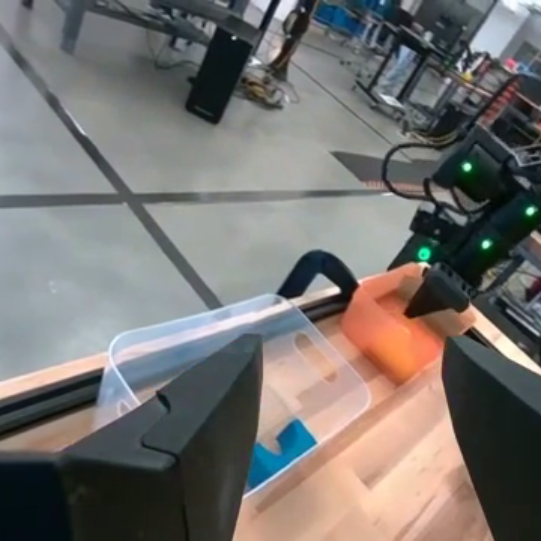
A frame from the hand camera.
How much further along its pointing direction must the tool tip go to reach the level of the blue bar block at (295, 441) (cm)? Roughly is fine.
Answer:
24 cm.
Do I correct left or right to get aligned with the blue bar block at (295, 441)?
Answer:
Left.
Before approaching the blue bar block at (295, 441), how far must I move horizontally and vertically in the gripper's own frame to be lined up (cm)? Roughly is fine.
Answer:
3 cm left; 22 cm down.
